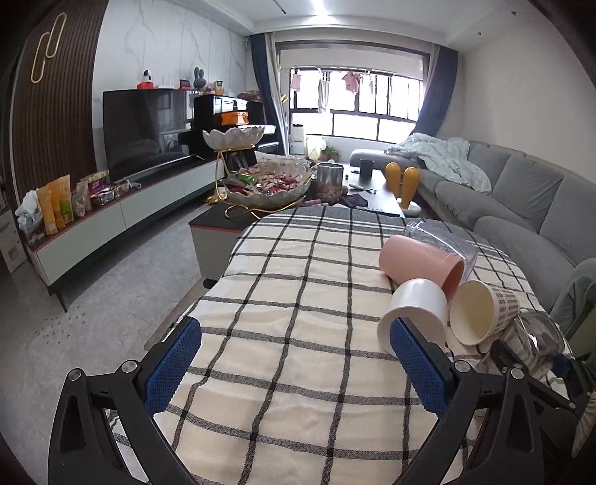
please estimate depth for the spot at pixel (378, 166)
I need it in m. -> 2.2 meters
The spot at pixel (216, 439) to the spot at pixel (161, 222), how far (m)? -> 1.9 meters
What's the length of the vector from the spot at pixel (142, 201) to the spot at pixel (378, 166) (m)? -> 2.2 meters
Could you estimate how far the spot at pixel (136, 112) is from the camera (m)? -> 1.2 meters
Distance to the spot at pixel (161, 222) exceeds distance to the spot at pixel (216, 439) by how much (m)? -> 1.5 meters
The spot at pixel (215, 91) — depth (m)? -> 1.9 meters
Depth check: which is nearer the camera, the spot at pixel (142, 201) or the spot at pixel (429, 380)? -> the spot at pixel (429, 380)
